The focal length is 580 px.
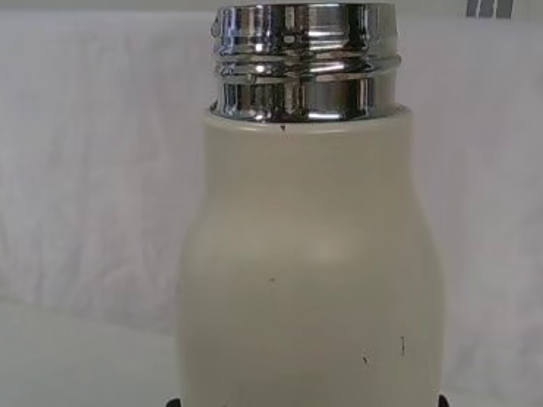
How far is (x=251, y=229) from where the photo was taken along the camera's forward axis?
124mm

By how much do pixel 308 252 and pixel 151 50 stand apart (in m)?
0.505

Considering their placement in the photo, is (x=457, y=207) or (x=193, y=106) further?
(x=193, y=106)

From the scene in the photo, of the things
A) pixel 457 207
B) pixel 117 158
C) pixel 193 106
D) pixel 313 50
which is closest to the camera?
pixel 313 50

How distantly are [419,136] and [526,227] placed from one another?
0.123 meters

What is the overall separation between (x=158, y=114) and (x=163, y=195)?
3.27 inches

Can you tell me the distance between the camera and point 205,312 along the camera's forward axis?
13.2 cm

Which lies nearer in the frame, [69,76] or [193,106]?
[193,106]

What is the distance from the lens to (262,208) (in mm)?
123

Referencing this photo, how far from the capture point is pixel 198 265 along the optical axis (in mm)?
133

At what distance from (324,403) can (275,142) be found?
0.192ft

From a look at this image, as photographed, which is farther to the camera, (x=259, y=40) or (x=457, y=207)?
(x=457, y=207)

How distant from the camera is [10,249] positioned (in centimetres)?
69.3

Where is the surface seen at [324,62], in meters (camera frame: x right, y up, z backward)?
(0.011, 0.029, -0.118)

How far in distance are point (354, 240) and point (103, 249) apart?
22.33 inches

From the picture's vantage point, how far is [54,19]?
0.620 m

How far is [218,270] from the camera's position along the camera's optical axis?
12.8 cm

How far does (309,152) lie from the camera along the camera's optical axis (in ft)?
0.391

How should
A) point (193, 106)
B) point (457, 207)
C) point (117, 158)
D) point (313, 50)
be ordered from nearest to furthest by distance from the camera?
point (313, 50), point (457, 207), point (193, 106), point (117, 158)

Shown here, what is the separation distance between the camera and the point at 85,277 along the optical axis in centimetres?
66.5

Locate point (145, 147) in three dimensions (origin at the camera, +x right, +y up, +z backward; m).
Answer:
(-0.130, 0.058, -0.603)

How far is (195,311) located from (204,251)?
0.015 metres

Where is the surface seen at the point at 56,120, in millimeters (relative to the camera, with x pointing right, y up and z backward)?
(-234, 90, -635)
